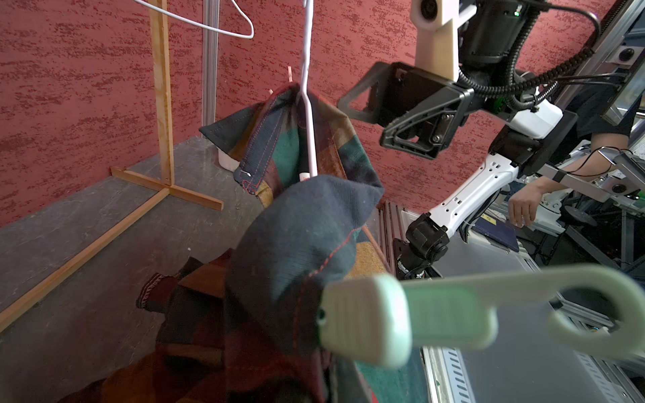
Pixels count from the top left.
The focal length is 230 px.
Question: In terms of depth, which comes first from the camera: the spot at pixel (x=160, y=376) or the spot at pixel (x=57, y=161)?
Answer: spot at pixel (x=160, y=376)

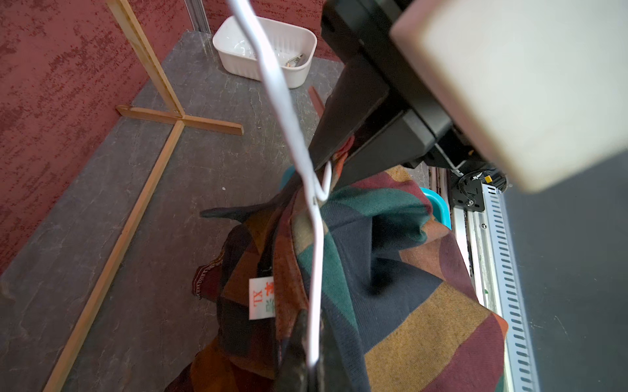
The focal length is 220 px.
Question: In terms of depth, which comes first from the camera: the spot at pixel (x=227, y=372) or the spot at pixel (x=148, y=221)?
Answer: spot at pixel (x=227, y=372)

